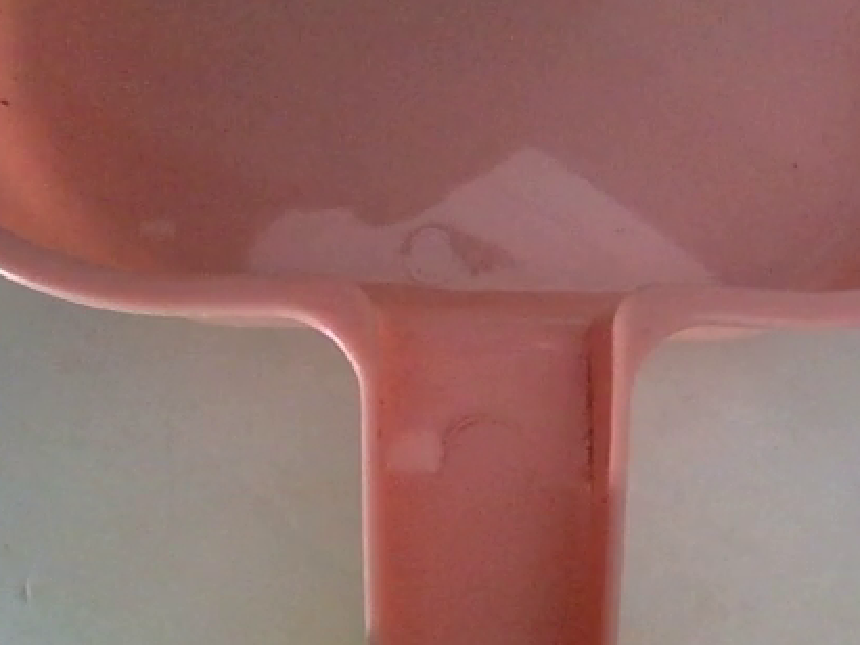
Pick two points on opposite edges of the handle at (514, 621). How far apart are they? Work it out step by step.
Physical size ≈ 2.4 cm
Endpoints: (369, 621), (614, 621)
Size in pixels = 614 - 369 = 245 px
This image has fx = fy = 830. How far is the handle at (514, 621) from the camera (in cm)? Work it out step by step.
Distance from the camera = focal length * physical size / size in pixels = 830 * 2.4 / 245 = 8.1 cm
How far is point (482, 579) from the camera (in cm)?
8.4
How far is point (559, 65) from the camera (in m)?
0.120
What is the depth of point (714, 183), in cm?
12.3
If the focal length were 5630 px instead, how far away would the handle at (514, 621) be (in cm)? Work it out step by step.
Distance from the camera = focal length * physical size / size in pixels = 5630 * 2.4 / 245 = 55.2 cm
